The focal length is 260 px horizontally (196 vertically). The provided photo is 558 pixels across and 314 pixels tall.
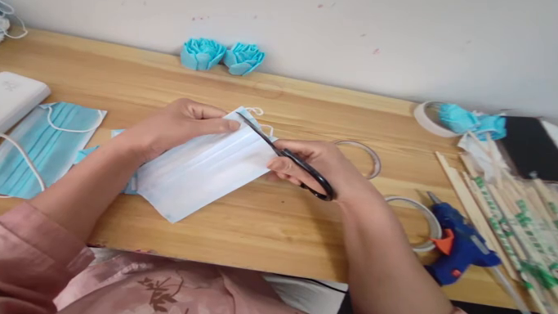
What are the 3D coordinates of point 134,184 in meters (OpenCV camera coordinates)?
(-0.164, 0.043, 0.266)

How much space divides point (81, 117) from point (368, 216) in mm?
373

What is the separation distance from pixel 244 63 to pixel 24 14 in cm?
34.9

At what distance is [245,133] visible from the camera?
0.268 meters

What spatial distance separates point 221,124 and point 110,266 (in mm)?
378

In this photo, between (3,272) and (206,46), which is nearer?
(3,272)

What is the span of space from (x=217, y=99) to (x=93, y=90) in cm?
18.4

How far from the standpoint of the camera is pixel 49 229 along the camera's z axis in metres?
0.181

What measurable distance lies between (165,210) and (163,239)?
42 millimetres

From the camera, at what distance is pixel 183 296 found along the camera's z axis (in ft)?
0.686

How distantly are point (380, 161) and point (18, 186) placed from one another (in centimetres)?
48.7

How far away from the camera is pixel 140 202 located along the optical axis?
0.274 m

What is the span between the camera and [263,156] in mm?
284

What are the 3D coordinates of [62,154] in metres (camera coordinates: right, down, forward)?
(-0.262, -0.002, 0.257)

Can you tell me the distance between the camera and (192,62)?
381 mm

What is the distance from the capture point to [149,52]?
1.222 ft

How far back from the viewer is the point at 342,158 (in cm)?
29.0

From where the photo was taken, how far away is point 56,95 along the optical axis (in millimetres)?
285

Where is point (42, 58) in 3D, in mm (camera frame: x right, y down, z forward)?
(-348, -199, 298)
